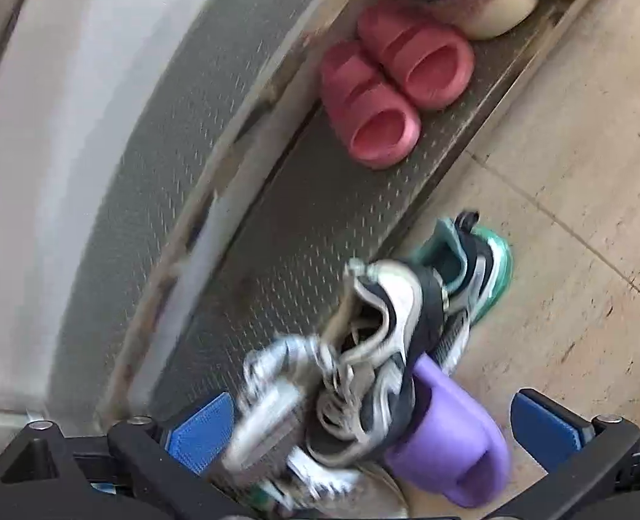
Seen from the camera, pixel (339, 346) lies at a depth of 42.9 centimetres.
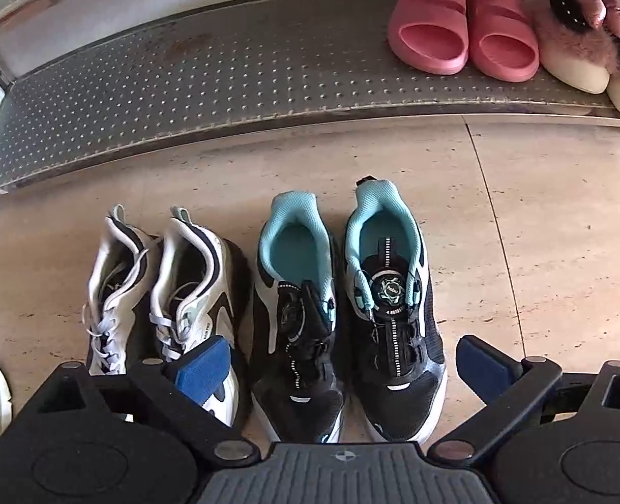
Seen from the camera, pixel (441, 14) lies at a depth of 38.7 centimetres.
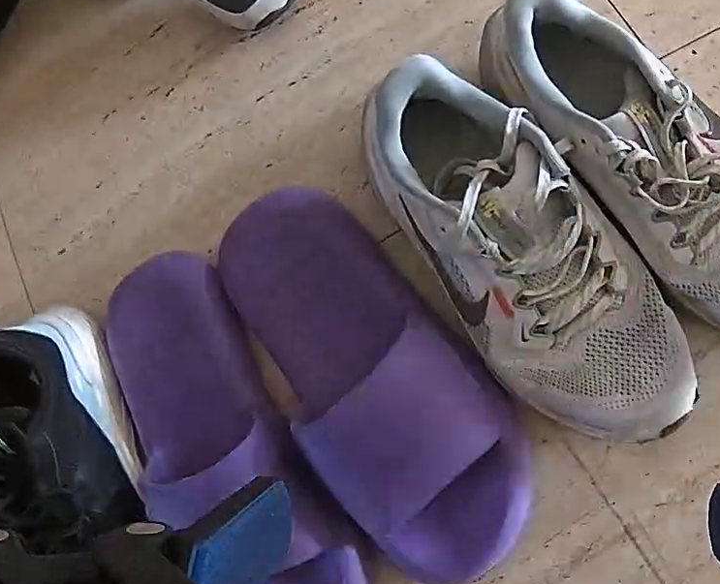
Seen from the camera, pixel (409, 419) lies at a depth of 34.9 centimetres.
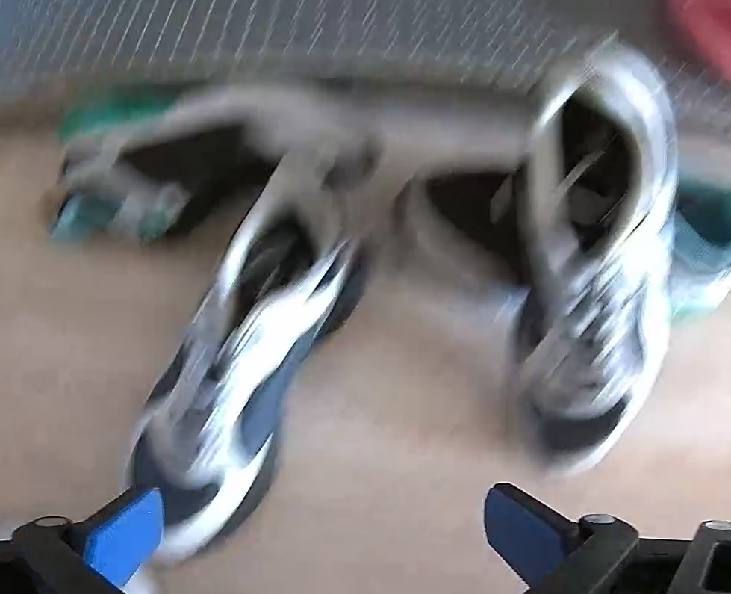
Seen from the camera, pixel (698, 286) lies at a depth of 31.1 centimetres.
